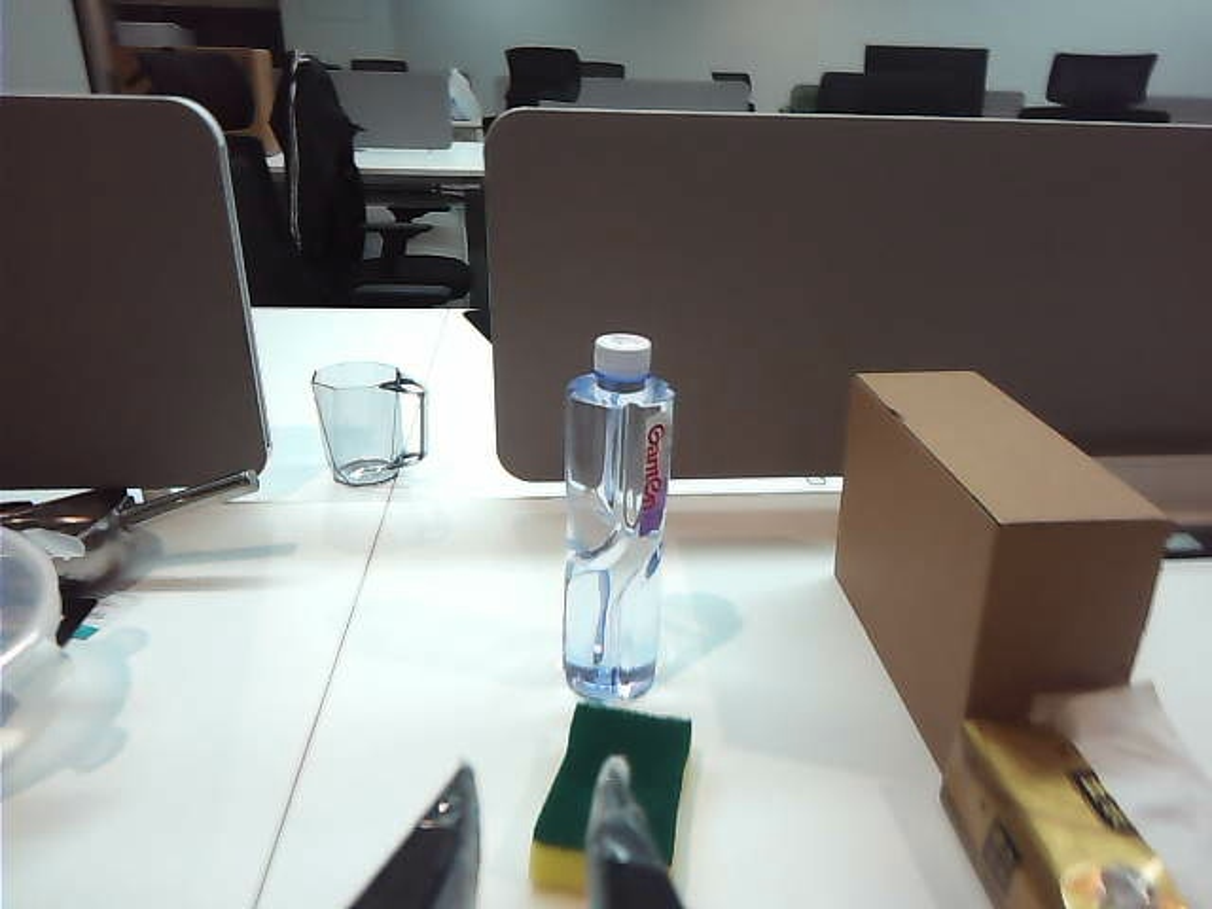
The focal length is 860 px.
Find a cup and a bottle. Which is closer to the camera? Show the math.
Cup: pixel (368, 406), depth ≈ 79.6 cm
Bottle: pixel (616, 406), depth ≈ 47.5 cm
Comparison: 47.5 < 79.6
Closer to the camera: bottle
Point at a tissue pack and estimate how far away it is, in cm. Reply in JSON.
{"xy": [1050, 841], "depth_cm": 39.0}
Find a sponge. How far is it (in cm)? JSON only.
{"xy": [654, 743], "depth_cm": 48.1}
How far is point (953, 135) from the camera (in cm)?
70.4
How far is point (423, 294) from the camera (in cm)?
288.7
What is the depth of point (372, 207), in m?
3.505
